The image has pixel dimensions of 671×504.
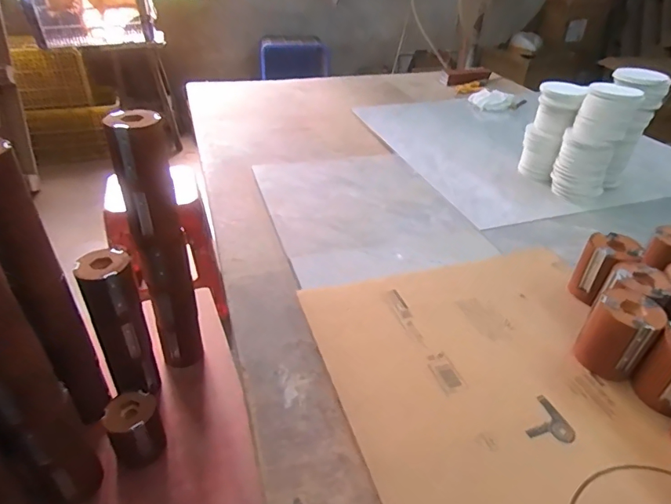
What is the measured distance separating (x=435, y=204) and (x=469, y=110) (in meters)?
0.663

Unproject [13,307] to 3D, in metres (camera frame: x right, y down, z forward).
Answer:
(-0.348, 0.060, 0.481)

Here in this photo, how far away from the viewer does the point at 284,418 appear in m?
0.556

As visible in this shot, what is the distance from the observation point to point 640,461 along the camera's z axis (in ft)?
1.709

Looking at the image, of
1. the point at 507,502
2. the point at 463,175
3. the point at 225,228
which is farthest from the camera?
the point at 463,175

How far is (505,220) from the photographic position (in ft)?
3.159

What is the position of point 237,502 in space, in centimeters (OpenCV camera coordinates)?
(-15.4, 39.2, 69.8)

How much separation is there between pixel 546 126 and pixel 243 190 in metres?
0.718

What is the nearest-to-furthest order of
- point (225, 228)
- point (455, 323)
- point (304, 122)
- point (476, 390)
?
point (476, 390)
point (455, 323)
point (225, 228)
point (304, 122)

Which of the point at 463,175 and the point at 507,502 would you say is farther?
the point at 463,175

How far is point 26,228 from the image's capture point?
0.594 m

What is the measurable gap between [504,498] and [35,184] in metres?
2.544

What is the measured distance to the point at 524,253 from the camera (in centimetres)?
84.0

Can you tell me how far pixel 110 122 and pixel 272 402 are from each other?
44.1 centimetres

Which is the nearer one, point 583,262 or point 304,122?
point 583,262

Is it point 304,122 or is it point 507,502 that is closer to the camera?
point 507,502

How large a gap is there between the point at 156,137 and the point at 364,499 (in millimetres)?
549

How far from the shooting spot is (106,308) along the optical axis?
2.273ft

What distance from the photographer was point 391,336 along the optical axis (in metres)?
0.646

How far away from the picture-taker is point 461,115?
4.757 feet

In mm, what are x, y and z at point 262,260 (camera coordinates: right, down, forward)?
(-133, 15, 817)

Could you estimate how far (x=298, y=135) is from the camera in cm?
130.9

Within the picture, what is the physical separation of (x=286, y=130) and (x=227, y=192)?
0.401 meters
